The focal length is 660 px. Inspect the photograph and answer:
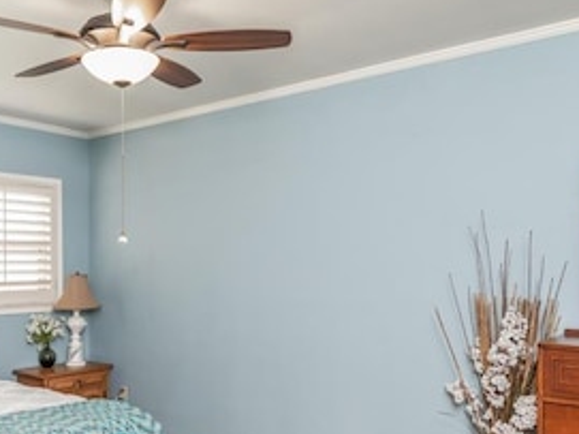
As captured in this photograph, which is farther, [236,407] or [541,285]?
[236,407]

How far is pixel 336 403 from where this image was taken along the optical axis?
12.9 feet

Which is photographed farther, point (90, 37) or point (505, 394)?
point (505, 394)

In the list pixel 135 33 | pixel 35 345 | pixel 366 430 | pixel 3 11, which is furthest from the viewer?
pixel 35 345

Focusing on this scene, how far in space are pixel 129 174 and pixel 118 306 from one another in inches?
42.3

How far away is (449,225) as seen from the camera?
3585 mm

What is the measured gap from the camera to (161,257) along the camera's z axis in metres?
4.99

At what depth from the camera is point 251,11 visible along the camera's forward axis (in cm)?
305

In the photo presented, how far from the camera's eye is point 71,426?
308 cm

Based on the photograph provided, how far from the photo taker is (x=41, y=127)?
5256 millimetres

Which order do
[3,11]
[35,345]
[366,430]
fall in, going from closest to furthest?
[3,11] → [366,430] → [35,345]

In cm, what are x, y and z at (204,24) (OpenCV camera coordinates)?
(-41, -88, 316)

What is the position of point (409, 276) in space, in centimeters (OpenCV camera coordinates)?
(66, 34, 370)

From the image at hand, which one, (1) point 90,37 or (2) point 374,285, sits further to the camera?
(2) point 374,285

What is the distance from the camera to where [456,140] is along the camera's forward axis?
3.60 metres

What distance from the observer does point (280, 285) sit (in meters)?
4.26

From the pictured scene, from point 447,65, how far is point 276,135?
1.19m

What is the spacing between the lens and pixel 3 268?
16.2 feet

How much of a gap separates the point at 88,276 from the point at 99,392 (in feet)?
3.44

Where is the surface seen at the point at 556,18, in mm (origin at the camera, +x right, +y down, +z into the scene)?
(1232, -906, 3247)

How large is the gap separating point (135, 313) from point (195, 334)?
2.22ft

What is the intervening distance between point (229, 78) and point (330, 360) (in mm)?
1818

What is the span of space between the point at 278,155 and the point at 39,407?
212 cm
